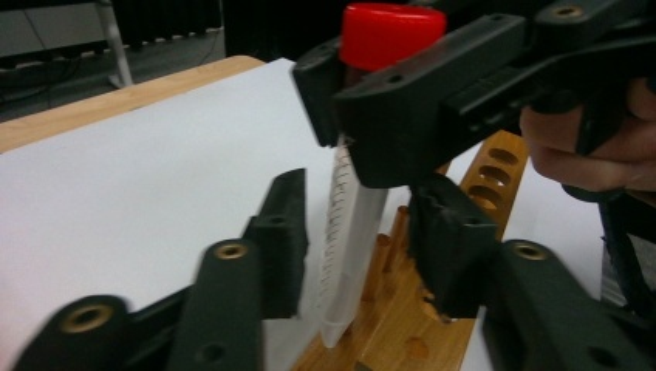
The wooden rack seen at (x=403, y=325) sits 140 mm from the camera.
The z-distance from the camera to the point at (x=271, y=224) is 71 mm.
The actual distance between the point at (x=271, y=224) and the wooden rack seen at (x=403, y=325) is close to 95 mm.
